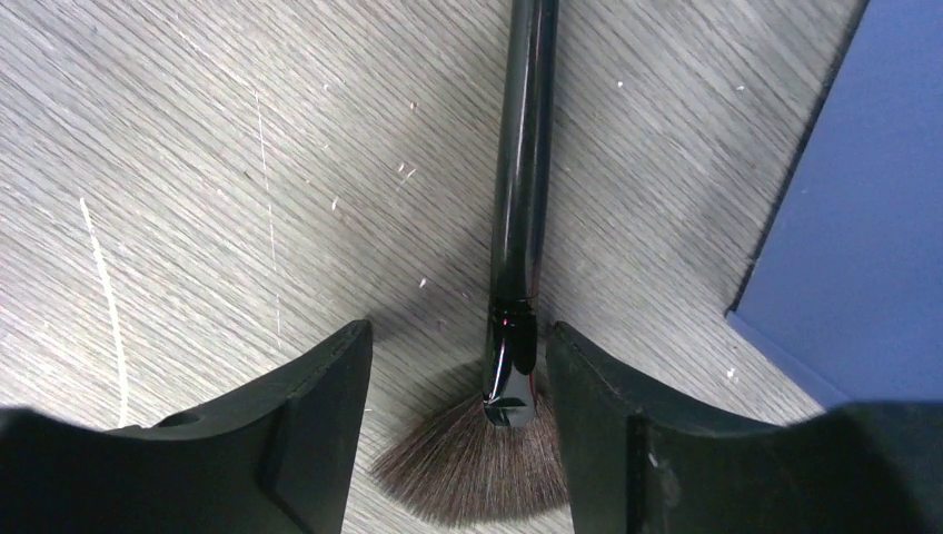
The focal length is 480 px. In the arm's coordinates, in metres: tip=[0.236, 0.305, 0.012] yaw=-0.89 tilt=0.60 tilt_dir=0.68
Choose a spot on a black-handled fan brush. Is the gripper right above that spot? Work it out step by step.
Black-handled fan brush: pixel (518, 223)
Spot straight below the gripper: (455, 329)
Error right in the picture ≈ 0.016 m
Error up in the picture ≈ 0.036 m
Picture right, in the arm's axes = (cos(yaw), sin(yaw)) = (cos(-0.89), sin(-0.89)) = (0.629, -0.777)
Picture up, in the arm's axes = (-sin(yaw), cos(yaw)) = (0.777, 0.629)
Move = error right · picture right + error up · picture up = 0.016 · (0.629, -0.777) + 0.036 · (0.777, 0.629) = (0.038, 0.010) m
New position = tip + move = (0.236, 0.305) + (0.038, 0.010) = (0.274, 0.315) m
Length of the move = √(0.038² + 0.010²) = 0.039 m
Lined up (within 0.02 m)? 0.039 ≥ 0.02, so no
